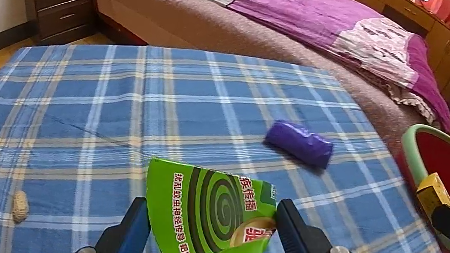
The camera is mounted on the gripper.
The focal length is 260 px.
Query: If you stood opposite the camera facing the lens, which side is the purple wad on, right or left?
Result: Left
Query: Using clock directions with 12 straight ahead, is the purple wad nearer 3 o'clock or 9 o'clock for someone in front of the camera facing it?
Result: 9 o'clock
